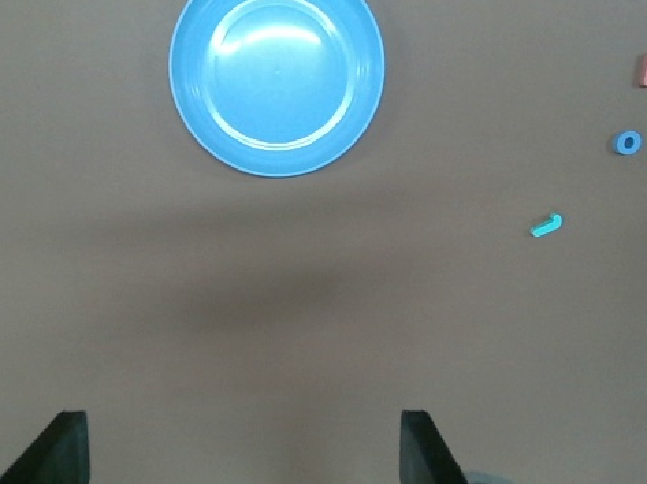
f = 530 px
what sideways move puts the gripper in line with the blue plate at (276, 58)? 0.008 m right
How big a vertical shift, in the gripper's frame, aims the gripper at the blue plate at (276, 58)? 0.187 m up
